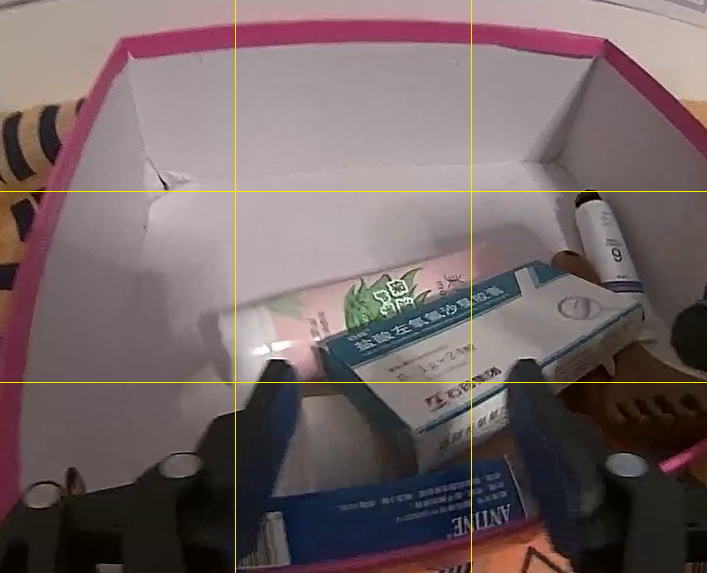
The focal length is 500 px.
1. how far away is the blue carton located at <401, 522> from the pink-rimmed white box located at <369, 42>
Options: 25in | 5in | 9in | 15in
9in
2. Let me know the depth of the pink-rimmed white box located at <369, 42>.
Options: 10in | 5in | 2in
10in
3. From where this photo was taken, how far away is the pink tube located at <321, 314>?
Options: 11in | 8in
8in
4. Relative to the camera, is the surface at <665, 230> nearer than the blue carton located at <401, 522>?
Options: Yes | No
No
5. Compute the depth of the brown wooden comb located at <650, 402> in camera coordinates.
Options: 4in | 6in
6in
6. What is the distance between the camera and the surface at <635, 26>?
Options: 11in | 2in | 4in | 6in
11in
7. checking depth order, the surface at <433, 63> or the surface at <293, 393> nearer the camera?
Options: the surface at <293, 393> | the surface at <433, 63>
the surface at <293, 393>
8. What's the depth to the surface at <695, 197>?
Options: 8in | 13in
8in
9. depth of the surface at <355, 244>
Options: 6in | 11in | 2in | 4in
11in
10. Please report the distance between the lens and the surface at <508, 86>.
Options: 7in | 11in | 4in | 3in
11in
